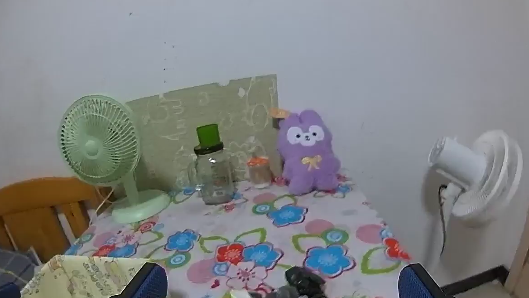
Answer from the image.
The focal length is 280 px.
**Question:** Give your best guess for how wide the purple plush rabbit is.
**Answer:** 122 millimeters.

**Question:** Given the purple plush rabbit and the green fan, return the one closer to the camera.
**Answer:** The green fan.

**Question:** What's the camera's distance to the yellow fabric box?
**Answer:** 312 millimeters.

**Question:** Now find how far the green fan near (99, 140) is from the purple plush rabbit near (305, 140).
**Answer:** 475 millimeters.

